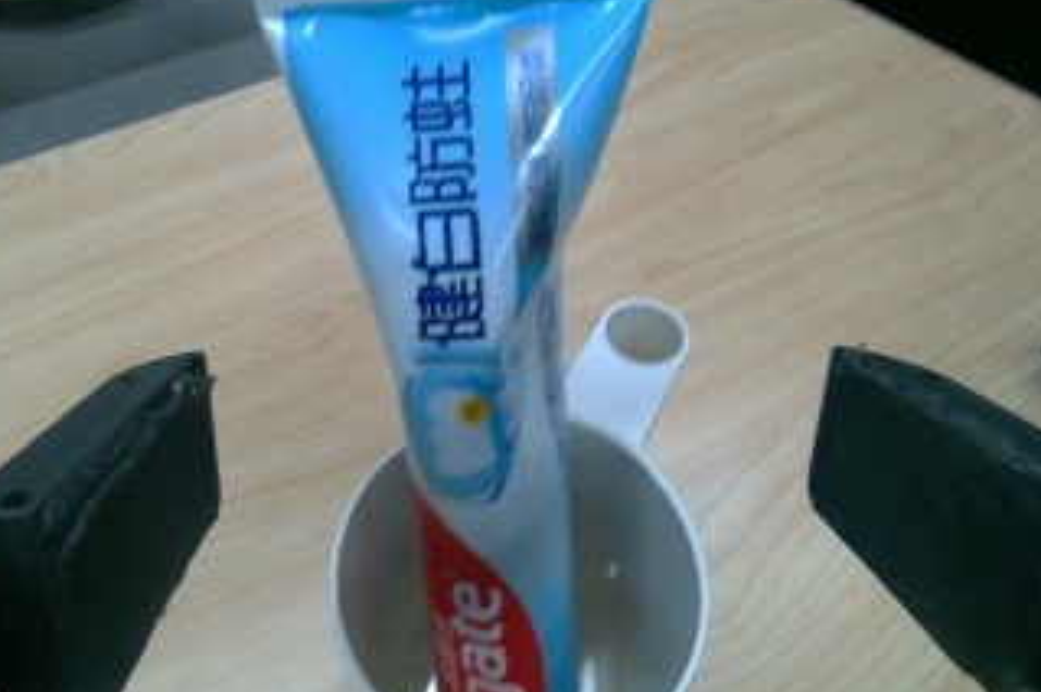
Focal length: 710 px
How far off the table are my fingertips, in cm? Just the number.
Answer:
14.4
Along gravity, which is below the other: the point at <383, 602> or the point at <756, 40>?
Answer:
point at <756, 40>
